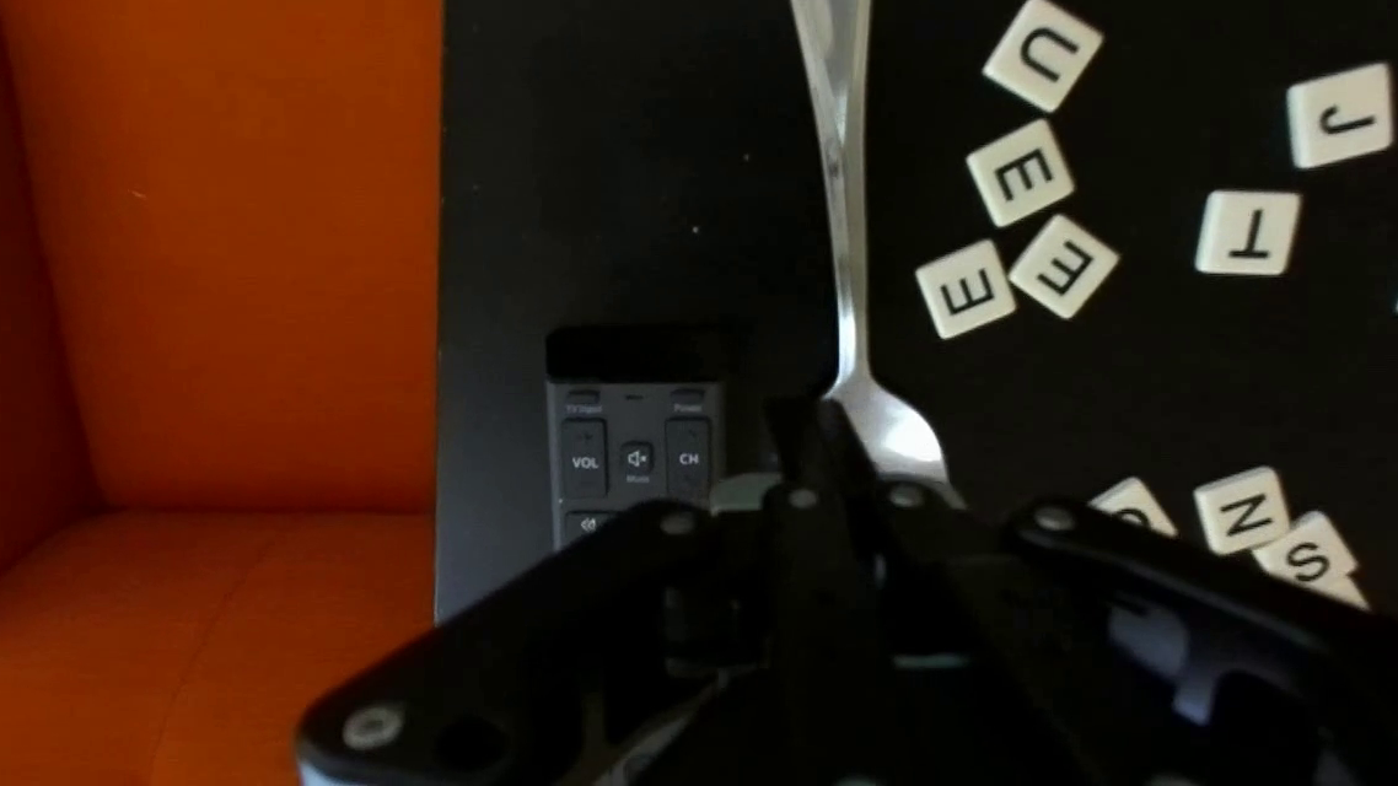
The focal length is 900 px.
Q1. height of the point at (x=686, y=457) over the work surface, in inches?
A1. 0.7

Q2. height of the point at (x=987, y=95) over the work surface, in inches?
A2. 0.0

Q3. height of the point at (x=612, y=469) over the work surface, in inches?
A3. 0.7

